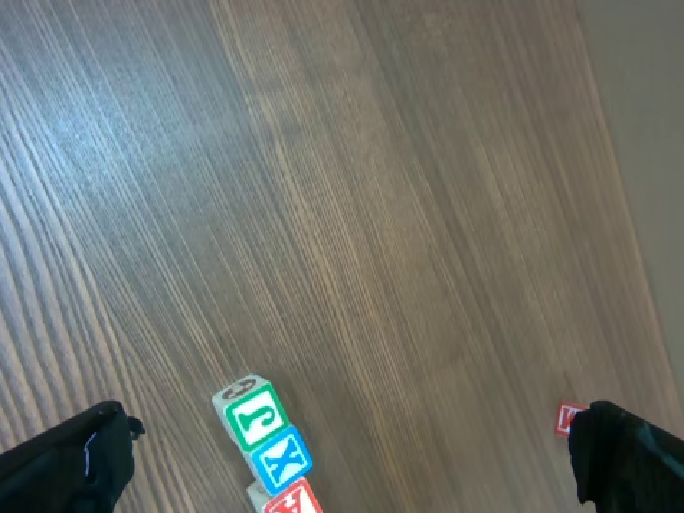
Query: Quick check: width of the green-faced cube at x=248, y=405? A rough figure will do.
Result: 3 centimetres.
